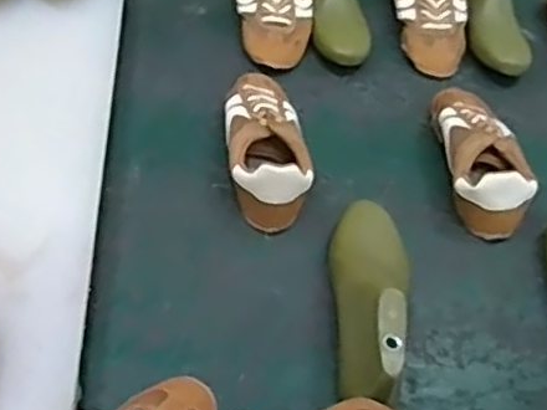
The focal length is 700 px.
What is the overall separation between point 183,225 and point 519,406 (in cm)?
38.3

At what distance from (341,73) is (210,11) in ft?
0.70

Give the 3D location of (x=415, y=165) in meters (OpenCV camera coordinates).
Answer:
(0.176, -0.047, 0.939)

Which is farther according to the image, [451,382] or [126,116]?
[126,116]

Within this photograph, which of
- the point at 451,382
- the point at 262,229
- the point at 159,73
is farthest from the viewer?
the point at 159,73

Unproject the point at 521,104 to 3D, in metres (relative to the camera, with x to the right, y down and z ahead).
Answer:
(0.336, -0.135, 1.056)

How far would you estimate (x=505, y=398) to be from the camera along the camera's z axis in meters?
0.72

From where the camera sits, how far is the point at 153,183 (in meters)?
0.80

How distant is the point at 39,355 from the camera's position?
588mm

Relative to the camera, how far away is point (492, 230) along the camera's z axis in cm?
84.7

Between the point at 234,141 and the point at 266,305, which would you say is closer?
the point at 266,305

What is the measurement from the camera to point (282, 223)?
2.623ft

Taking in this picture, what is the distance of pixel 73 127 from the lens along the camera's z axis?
0.79 meters

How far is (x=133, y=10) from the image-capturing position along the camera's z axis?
1.01 m

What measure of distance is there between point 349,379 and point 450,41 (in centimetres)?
59.5

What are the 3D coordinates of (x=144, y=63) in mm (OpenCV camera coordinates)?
(-175, -189, 950)

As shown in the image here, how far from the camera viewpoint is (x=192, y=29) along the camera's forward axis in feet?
3.34

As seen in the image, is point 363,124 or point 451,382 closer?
point 451,382

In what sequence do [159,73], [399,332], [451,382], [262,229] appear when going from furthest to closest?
[159,73]
[262,229]
[451,382]
[399,332]

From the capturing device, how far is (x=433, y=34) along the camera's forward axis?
1.07m

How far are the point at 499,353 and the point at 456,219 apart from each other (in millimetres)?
186

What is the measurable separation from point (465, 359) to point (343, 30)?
19.95 inches

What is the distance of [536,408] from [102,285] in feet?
1.46
